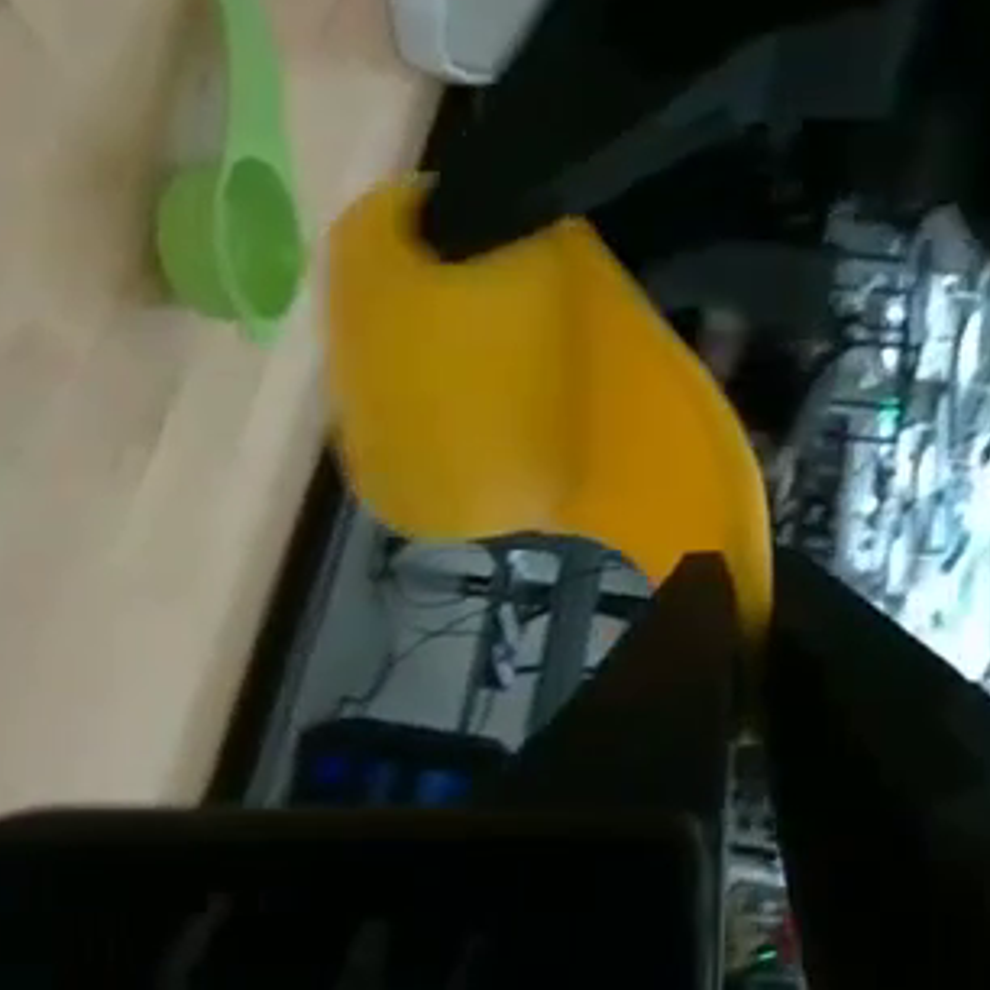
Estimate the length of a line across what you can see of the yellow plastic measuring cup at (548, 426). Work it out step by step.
Real span ≈ 4.2 cm
Edge pixels: (519, 528), (601, 242)
Span in the image = sqrt((601 - 519)^2 + (528 - 242)^2) = 298 px
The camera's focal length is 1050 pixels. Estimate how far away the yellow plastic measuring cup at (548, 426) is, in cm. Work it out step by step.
Distance from the camera = focal length * real span / span in the image = 1050 * 4.2 / 298 = 14.8 cm
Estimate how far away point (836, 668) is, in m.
0.076
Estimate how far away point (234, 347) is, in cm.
40.3
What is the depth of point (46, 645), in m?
0.316
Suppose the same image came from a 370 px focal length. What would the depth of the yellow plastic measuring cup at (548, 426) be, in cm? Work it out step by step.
Distance from the camera = focal length * real span / span in the image = 370 * 4.2 / 298 = 5.2 cm
